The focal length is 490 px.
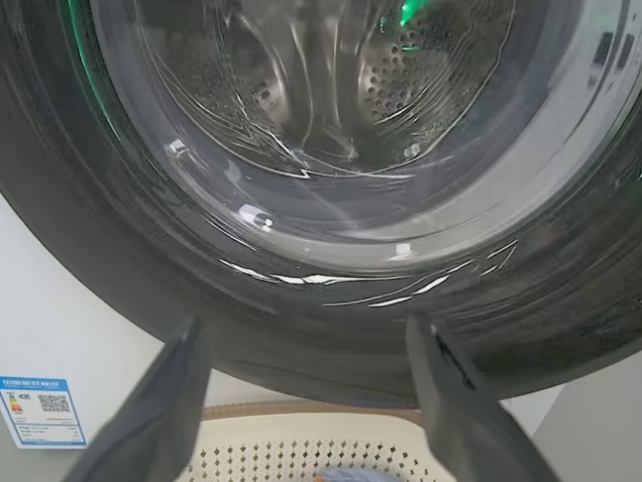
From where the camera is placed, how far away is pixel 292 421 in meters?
0.461

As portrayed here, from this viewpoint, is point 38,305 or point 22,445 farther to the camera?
point 22,445

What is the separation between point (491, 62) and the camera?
0.348 m

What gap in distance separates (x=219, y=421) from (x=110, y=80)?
295 millimetres

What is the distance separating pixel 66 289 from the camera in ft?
1.265

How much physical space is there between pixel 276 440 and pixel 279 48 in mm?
348

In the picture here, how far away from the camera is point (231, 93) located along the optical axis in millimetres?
352

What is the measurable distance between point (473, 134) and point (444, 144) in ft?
0.073

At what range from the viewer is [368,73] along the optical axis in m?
0.359

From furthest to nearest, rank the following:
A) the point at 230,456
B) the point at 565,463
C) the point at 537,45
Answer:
1. the point at 565,463
2. the point at 230,456
3. the point at 537,45

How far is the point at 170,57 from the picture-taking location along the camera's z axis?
0.326 metres

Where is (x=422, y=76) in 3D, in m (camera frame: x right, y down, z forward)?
(0.074, -0.120, 0.360)

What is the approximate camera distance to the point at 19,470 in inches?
19.55

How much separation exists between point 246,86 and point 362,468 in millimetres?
374

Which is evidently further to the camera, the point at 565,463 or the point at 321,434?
the point at 565,463

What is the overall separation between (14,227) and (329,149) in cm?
23.7

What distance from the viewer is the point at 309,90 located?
0.362 meters

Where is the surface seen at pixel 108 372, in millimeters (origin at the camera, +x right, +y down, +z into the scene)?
(-192, 119, 442)

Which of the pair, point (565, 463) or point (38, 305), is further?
point (565, 463)

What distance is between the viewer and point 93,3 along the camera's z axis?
0.934ft

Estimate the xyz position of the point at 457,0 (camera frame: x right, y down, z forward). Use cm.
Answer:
(9.2, -16.3, 33.0)

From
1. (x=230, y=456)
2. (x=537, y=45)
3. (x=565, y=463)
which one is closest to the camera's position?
(x=537, y=45)

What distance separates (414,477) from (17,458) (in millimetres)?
409
